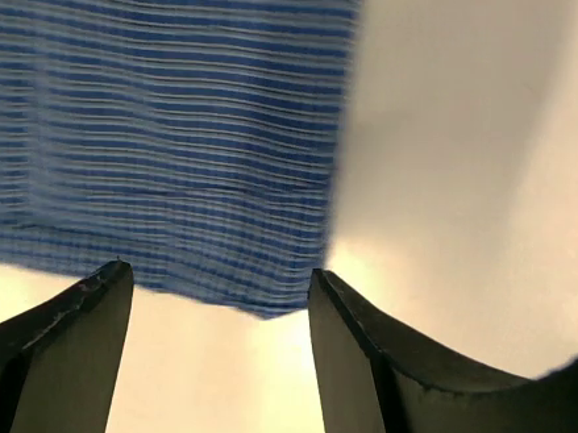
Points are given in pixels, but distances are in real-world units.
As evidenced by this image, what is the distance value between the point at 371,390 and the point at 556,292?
17.8cm

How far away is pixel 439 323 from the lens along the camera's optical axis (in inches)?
9.43

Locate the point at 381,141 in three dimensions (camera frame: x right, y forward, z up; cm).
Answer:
(3.9, 22.8, 3.2)

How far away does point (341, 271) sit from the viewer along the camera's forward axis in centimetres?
24.4

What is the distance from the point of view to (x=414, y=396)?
0.062 m

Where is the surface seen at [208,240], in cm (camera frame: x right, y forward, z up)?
(-3.7, 23.7, -1.1)

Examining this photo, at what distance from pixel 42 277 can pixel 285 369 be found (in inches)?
5.70

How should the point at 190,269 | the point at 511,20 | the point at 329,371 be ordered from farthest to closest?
the point at 190,269 → the point at 511,20 → the point at 329,371

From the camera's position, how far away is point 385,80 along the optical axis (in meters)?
0.222

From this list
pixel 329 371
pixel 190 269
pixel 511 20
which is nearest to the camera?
pixel 329 371

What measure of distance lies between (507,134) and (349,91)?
66 mm

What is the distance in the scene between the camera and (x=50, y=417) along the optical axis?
86 mm

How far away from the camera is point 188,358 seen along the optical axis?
0.271 m

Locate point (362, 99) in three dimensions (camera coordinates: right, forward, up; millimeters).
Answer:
(31, 226, 50)

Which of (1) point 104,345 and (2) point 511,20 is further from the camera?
(2) point 511,20

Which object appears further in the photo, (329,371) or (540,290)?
(540,290)

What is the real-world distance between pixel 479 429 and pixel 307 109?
0.185 meters

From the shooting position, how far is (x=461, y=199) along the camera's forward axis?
0.742ft

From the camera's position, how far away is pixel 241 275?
241 mm

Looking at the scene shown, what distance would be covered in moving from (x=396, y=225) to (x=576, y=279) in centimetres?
7.5

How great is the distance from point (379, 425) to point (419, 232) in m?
0.165

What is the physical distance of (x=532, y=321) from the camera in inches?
9.11

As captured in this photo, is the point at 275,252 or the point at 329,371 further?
the point at 275,252
